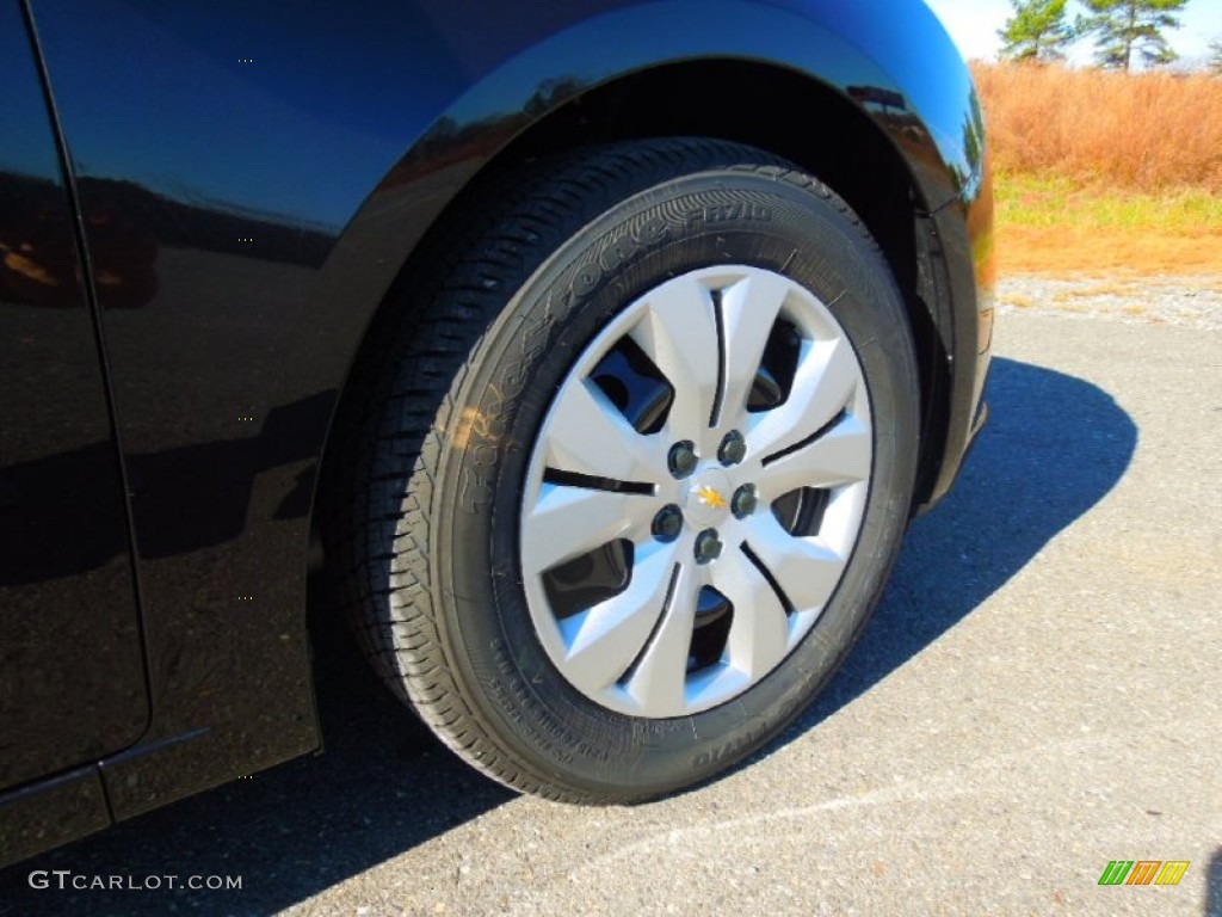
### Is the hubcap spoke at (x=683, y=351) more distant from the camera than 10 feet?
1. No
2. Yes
1.

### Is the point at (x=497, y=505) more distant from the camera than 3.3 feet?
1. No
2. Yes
2.

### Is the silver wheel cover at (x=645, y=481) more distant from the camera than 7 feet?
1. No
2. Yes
1.

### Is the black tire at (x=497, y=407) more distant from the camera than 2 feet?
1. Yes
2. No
1.

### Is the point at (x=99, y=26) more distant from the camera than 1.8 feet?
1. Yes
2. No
1.

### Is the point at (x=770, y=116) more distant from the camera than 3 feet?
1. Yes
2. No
1.

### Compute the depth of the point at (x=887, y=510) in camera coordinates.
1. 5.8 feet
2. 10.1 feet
1.

